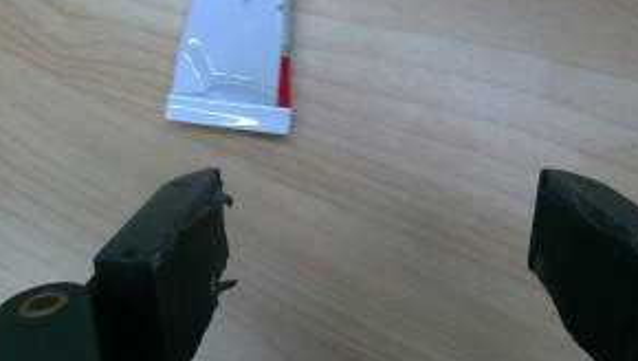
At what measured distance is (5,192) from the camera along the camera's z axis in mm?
143

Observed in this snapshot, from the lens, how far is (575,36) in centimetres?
13.5

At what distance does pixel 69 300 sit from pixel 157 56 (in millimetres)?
91

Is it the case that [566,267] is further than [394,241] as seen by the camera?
No

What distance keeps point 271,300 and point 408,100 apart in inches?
2.75

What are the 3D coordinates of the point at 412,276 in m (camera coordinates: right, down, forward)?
(0.027, 0.028, 0.137)

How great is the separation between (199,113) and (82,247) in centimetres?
5.2

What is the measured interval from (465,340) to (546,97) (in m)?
0.074

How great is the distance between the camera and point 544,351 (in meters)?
0.136

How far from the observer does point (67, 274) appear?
142 mm

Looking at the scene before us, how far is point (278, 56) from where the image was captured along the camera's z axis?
13.1cm

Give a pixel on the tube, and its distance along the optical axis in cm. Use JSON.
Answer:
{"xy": [243, 18], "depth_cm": 12.9}

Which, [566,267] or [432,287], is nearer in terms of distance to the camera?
[566,267]

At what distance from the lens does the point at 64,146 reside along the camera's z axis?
142mm

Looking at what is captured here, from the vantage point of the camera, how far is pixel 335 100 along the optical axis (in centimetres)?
13.8

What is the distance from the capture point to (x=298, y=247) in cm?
13.9

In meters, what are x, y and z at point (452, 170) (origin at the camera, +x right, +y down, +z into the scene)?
(0.039, -0.003, 0.137)

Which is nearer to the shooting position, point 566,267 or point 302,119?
point 566,267
